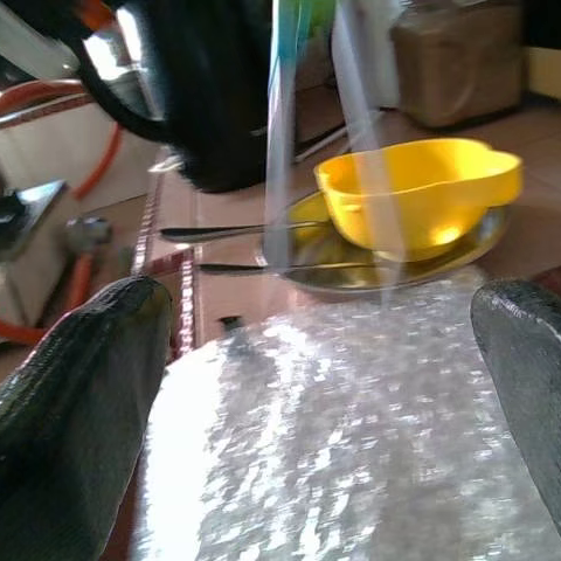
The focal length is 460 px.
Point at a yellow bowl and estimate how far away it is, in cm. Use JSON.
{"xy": [402, 201], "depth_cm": 26.3}
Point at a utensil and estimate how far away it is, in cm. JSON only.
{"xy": [220, 234], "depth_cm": 42.6}
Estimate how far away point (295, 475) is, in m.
0.182
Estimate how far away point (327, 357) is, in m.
0.227
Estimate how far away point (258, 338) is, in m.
0.256
